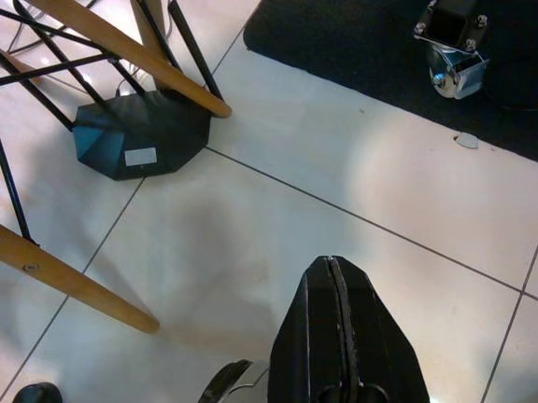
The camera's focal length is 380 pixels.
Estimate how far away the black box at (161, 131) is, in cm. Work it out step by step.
Real size ≈ 24.7 cm
Opposite edges: (75, 145), (210, 124)
Apparent size = √((210 − 75)² + (145 − 124)²) = 137 px
Depth = focal length × real size / apparent size = 380 × 24.7 / 137 = 68.5 cm
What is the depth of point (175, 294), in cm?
59.2
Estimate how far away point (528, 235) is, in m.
0.58
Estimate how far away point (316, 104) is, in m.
0.66
